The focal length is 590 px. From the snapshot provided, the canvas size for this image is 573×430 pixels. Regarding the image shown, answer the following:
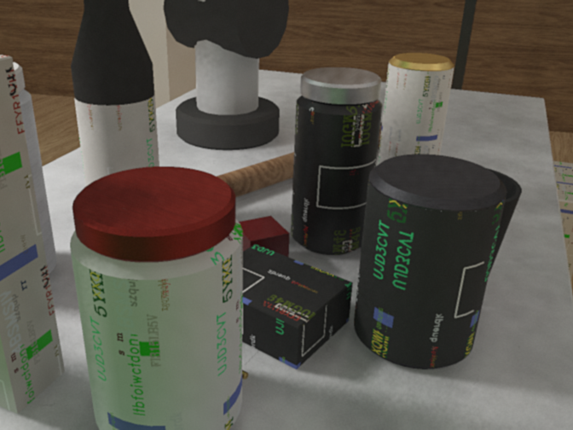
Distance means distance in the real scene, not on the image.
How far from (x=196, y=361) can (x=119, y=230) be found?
7.1 centimetres

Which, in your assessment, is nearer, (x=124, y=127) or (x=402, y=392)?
(x=402, y=392)

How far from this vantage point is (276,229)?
1.442ft

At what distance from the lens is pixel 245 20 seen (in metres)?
0.616

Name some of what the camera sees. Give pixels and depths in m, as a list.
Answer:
- box (290, 305): 0.353 m
- jar (334, 157): 0.428 m
- can (425, 258): 0.318 m

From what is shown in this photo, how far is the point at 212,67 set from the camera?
65.9cm

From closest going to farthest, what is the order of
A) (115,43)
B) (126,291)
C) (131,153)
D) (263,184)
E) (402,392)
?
1. (126,291)
2. (402,392)
3. (115,43)
4. (131,153)
5. (263,184)

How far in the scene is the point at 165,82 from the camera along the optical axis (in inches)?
87.00

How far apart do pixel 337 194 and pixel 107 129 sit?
17.6 centimetres

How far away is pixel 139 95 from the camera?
0.430 metres

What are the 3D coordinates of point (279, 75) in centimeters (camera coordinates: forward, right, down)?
(101.1, -1.3, -23.7)

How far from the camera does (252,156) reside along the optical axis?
2.168 feet

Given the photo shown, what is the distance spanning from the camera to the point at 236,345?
0.932ft

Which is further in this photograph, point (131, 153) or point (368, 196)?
point (131, 153)

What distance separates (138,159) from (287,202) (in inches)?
6.30

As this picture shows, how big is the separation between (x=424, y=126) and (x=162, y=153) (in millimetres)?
300

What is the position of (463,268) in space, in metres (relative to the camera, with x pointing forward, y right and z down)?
(0.321, 0.094, 0.028)

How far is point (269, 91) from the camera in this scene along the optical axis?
2.998 feet
